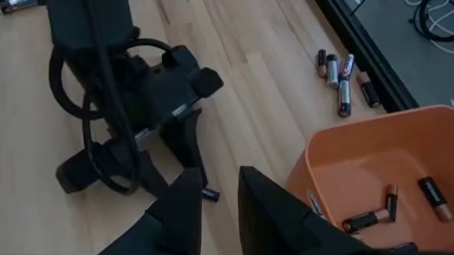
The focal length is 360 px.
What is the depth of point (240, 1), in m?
0.52
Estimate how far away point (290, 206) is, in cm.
7.6
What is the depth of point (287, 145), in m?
0.41
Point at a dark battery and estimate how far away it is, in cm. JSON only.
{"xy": [428, 187], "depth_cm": 39.1}
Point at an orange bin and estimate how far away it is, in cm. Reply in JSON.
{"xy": [396, 149], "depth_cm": 41.5}
